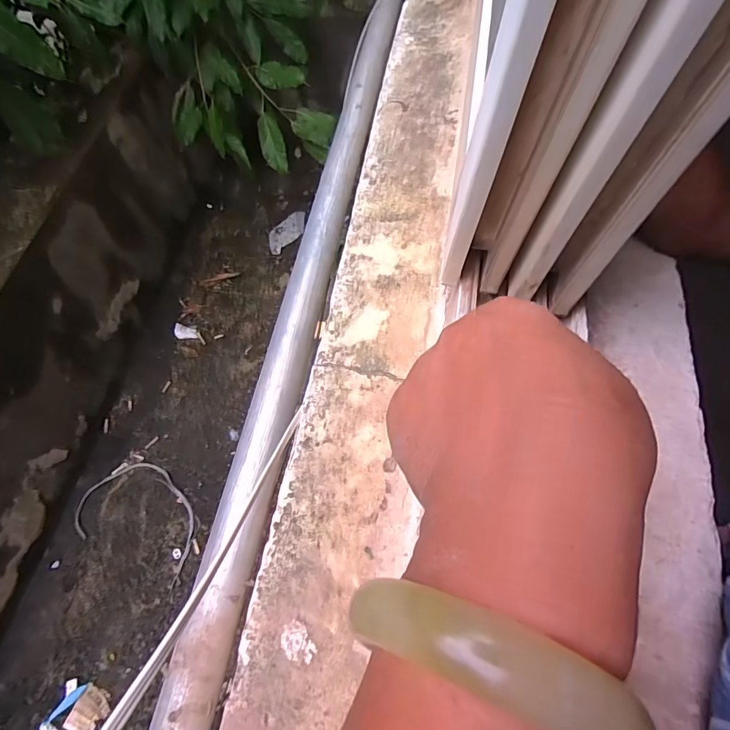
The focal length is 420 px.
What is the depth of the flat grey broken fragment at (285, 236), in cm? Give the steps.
Edge pixels: (269, 246), (305, 215)
Real size: about 18.9 cm
Size in pixels = sqrt((305 - 269)^2 + (246 - 215)^2) = 48 px
Depth = focal length * real size / size in pixels = 420 * 18.9 / 48 = 165.4 cm
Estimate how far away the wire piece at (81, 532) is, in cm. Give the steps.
Edge pixels: (87, 490), (198, 552)
Real size: about 34.9 cm
Size in pixels = sqrt((198 - 87)^2 + (552 - 490)^2) = 127 px
Depth = focal length * real size / size in pixels = 420 * 34.9 / 127 = 115.4 cm
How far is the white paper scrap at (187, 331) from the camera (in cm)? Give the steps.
Edge pixels: (173, 329), (200, 337)
Real size: about 9.3 cm
Size in pixels = sqrt((200 - 173)^2 + (337 - 329)^2) = 28 px
Depth = focal length * real size / size in pixels = 420 * 9.3 / 28 = 139.5 cm
